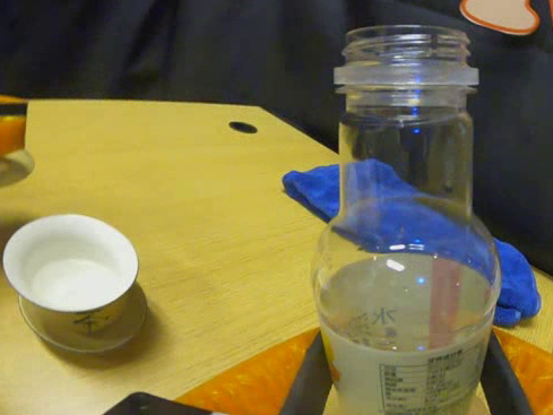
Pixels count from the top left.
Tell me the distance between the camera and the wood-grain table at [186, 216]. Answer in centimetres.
40.9
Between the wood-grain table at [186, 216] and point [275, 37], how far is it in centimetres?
62.6
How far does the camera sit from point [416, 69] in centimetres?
7.2
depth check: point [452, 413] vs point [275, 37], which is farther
point [275, 37]
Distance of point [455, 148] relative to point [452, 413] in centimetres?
10.3
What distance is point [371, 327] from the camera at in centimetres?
8.7
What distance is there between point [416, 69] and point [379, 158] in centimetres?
2.6
